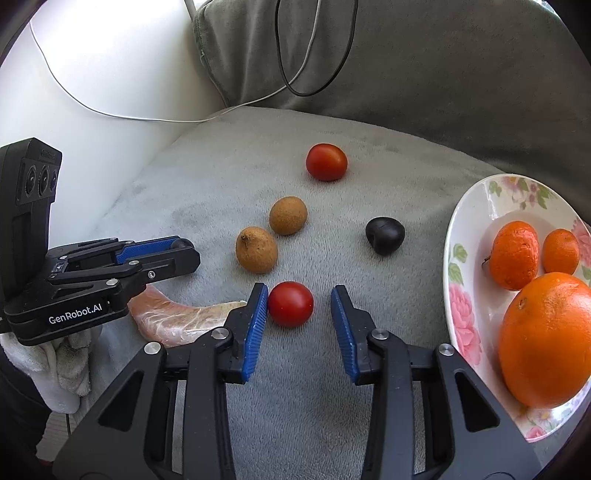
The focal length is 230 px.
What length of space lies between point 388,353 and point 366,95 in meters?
0.25

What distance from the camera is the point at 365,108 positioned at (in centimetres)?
22.9

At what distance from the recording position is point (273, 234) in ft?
0.53

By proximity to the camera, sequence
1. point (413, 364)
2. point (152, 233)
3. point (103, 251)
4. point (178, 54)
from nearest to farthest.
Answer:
1. point (413, 364)
2. point (103, 251)
3. point (152, 233)
4. point (178, 54)

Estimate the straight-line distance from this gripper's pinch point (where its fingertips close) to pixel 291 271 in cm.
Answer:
1.8

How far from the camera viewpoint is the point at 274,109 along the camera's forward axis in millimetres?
277

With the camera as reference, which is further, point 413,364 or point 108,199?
point 108,199

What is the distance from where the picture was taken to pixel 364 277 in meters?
0.13

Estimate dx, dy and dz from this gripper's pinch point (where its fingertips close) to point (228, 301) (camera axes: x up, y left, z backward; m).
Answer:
(-0.008, 0.046, -0.009)

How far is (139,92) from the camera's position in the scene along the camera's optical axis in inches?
8.77

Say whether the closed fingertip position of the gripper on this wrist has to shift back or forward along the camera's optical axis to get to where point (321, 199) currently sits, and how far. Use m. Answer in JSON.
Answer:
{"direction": "forward", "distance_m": 0.042}

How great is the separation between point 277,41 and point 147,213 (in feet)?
0.80

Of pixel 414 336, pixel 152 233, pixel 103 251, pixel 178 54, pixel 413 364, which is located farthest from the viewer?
pixel 178 54

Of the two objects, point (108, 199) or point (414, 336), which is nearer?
point (414, 336)

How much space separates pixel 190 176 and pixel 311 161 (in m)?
0.14

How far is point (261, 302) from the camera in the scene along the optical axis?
10.4 cm

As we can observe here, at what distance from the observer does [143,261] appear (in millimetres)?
118

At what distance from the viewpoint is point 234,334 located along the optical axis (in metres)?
0.07

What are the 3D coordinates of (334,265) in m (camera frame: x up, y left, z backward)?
(-0.020, -0.023, -0.138)

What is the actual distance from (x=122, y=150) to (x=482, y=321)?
42.1 centimetres

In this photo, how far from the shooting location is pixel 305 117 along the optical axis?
249 millimetres

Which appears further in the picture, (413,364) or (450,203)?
(450,203)

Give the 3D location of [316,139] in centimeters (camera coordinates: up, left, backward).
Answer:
(9.6, -1.9, -21.8)

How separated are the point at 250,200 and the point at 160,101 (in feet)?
0.83

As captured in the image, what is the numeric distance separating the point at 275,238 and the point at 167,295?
0.09 meters

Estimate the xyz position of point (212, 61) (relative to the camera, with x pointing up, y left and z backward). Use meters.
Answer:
(0.267, 0.131, -0.261)

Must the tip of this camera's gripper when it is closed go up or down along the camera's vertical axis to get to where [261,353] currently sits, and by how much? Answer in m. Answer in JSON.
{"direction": "down", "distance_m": 0.031}
